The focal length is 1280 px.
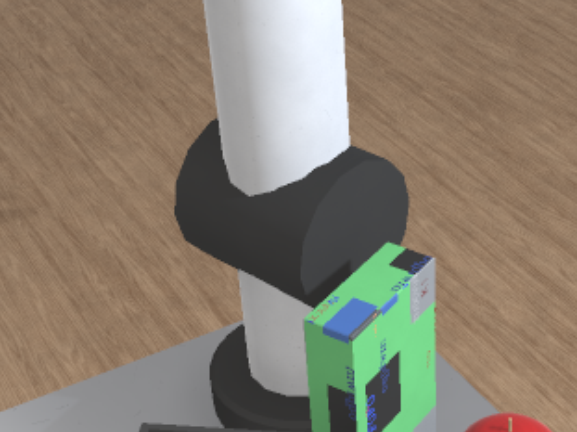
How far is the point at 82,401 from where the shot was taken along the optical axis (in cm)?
98.5

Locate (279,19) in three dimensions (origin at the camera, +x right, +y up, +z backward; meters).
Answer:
(-0.005, 0.115, -0.757)

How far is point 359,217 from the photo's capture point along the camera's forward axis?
837mm

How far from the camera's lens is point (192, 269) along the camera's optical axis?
2.635 m

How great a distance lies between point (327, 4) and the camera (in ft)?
2.528

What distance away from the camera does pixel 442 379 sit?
3.201 ft

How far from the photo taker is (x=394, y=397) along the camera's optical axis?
32.05 inches

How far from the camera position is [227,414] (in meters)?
0.926

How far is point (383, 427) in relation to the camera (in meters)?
0.813
